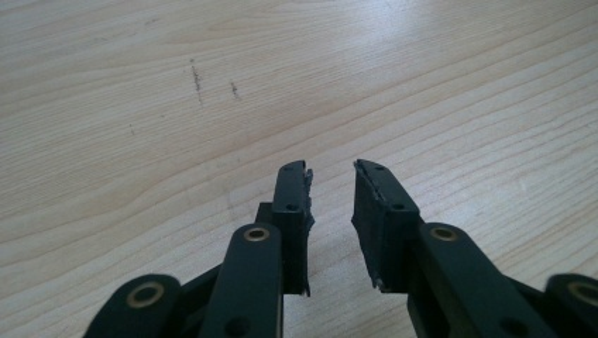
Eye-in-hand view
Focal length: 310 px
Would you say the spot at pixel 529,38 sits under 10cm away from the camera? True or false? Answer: false
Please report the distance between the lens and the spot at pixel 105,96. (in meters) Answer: 0.191
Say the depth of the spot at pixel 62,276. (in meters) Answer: 0.138
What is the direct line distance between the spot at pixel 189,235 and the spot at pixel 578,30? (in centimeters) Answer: 25.5
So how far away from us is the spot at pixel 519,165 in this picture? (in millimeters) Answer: 147
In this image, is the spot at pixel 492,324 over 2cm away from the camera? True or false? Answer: true
